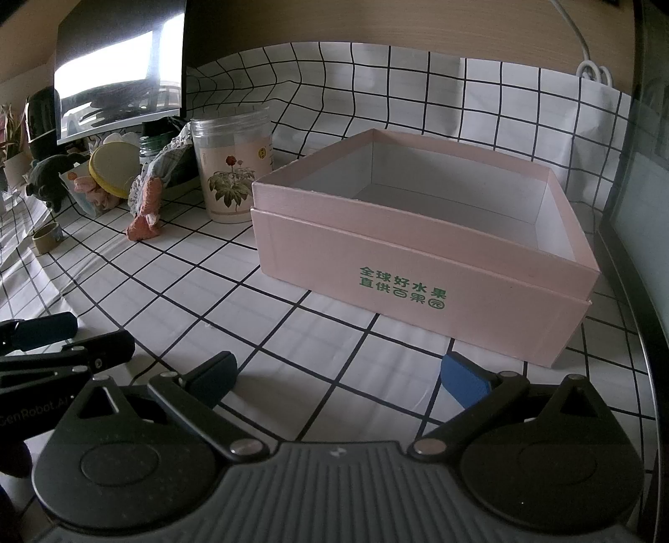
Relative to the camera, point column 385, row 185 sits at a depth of 33.5 cm.
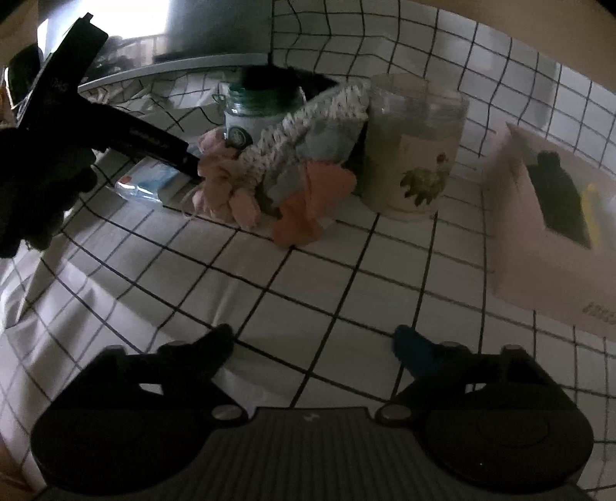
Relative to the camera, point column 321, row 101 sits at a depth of 19.2 cm.
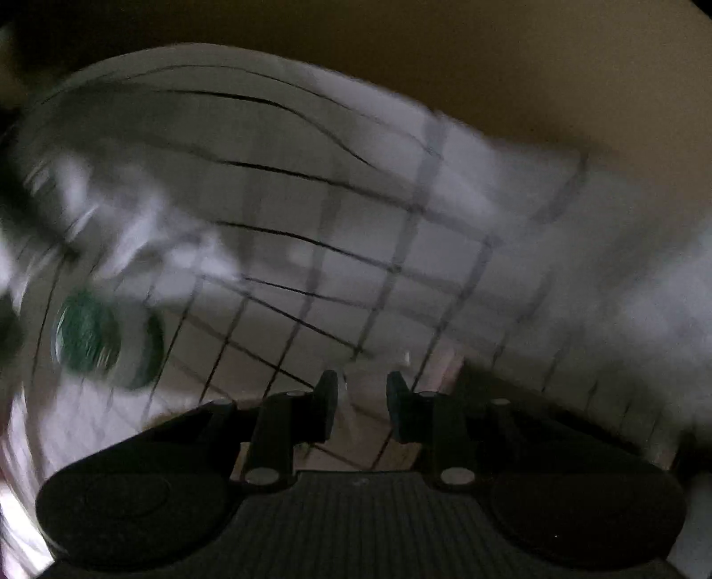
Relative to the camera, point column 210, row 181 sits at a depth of 19.5 cm.
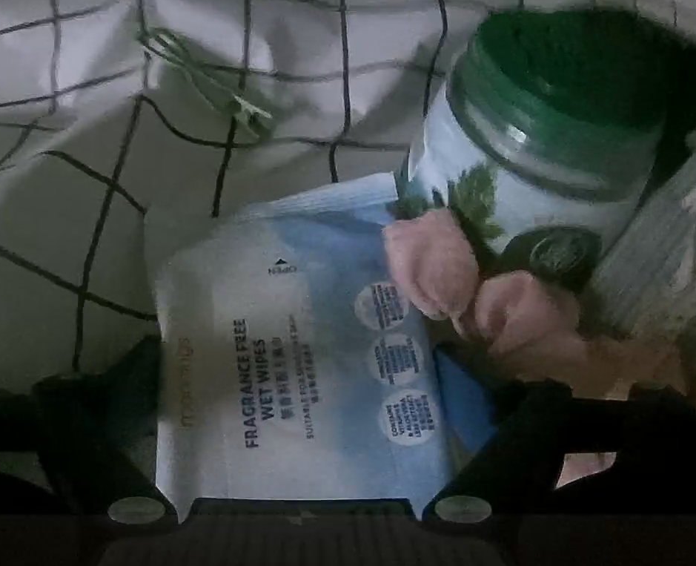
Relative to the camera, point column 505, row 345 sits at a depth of 14.6 cm.
